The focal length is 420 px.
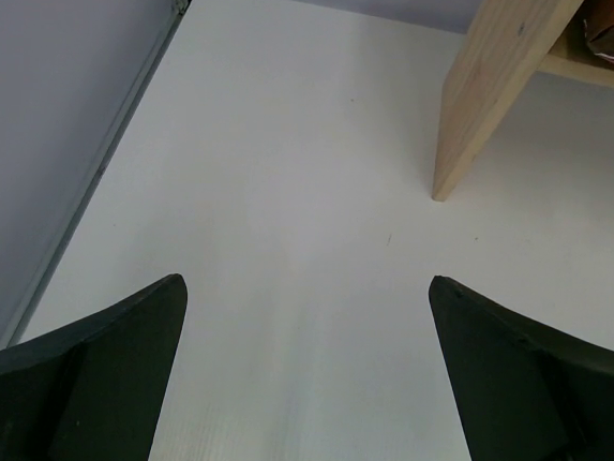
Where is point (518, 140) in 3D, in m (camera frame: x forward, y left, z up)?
(0.550, -0.283, 0.120)

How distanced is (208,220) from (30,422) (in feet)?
1.322

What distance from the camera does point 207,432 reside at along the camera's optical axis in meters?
0.368

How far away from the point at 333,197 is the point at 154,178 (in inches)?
8.16

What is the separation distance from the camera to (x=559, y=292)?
45.2 centimetres

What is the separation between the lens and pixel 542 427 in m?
0.077

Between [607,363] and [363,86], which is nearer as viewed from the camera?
[607,363]

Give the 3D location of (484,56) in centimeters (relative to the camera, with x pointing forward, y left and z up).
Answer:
(41.2, -17.8, 17.5)

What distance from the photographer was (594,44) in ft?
0.864

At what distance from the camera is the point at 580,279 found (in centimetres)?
46.1

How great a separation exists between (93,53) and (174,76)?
0.100 m

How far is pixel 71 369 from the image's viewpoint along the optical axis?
78mm

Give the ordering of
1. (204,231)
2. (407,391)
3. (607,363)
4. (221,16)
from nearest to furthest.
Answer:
(607,363) < (407,391) < (204,231) < (221,16)

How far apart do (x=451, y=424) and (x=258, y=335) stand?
20.0 centimetres

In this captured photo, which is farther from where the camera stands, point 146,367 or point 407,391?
point 407,391

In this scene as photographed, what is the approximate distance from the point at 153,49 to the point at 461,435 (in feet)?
2.007

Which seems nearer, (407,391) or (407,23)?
(407,391)

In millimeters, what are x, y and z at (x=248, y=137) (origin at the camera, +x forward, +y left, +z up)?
(519, 73, 115)

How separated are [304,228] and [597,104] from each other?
48.1cm

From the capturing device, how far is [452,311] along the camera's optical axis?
4.98 inches

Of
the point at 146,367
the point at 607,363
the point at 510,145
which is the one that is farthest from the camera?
the point at 510,145

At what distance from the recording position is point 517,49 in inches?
13.02

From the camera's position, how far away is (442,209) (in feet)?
1.610
